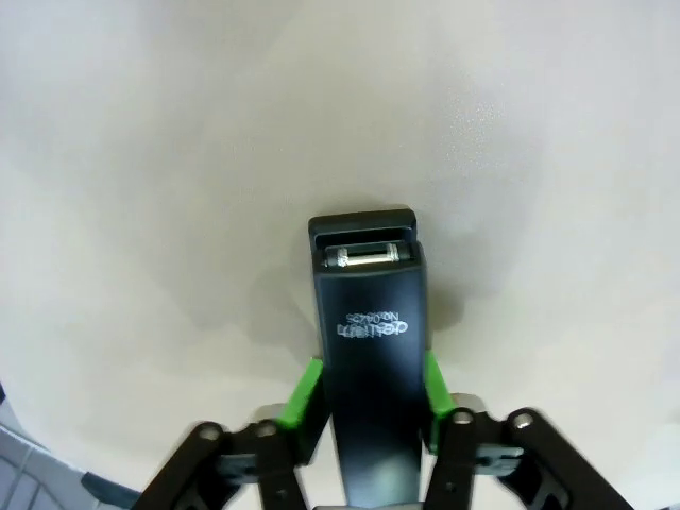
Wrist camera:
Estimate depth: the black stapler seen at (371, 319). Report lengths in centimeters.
9.9 centimeters
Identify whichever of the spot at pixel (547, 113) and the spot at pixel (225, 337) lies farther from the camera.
The spot at pixel (225, 337)
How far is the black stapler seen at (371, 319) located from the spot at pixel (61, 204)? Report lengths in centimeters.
12.8 centimeters
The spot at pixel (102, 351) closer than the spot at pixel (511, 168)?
No
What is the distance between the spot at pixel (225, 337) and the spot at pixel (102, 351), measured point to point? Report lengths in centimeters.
7.3 centimeters
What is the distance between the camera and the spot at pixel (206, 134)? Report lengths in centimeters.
11.2 centimeters
